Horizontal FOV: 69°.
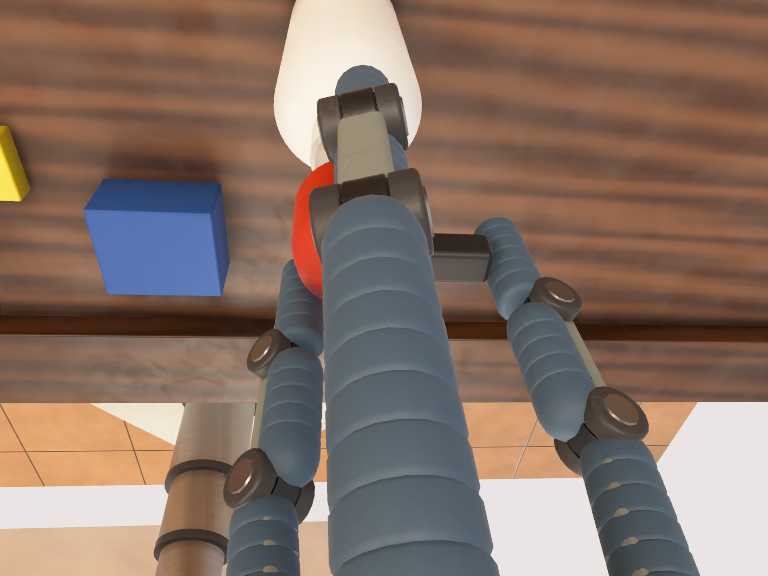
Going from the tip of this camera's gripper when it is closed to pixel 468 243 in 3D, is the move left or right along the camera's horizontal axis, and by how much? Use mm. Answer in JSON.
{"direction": "right", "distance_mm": 24}

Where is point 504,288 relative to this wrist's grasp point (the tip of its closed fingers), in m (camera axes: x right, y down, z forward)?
(0.033, 0.019, -0.010)

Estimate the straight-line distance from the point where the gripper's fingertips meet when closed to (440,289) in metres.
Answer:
0.33

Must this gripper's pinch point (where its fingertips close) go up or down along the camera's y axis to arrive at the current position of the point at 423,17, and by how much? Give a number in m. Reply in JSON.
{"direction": "up", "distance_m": 0.153}

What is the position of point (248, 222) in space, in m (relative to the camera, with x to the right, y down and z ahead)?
(-0.107, -0.052, 0.446)

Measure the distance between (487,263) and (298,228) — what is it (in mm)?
58

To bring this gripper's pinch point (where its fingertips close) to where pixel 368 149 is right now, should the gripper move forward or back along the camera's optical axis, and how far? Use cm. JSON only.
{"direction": "back", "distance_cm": 7.2}

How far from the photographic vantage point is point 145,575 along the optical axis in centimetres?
217.4

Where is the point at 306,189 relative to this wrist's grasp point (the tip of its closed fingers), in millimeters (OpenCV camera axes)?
(-27, -12, 2)

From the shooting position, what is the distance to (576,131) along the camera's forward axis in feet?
1.36

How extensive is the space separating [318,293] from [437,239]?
0.04 meters

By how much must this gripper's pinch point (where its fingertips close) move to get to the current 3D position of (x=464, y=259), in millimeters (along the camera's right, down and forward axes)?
(22, 10, -5)

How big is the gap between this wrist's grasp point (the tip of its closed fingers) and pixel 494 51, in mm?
253

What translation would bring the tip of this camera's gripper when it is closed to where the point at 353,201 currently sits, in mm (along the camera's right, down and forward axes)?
(-7, 6, -93)

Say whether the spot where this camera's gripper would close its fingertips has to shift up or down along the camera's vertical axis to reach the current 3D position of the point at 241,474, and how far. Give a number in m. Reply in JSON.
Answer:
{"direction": "down", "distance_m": 0.063}

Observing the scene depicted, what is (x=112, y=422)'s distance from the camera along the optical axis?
189.6 cm

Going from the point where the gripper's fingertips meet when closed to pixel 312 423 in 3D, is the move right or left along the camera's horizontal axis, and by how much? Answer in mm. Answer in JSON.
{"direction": "left", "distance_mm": 21}

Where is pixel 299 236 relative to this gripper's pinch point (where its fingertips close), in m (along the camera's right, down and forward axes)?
(-0.027, 0.003, -0.009)

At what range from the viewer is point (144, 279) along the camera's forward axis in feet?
1.37
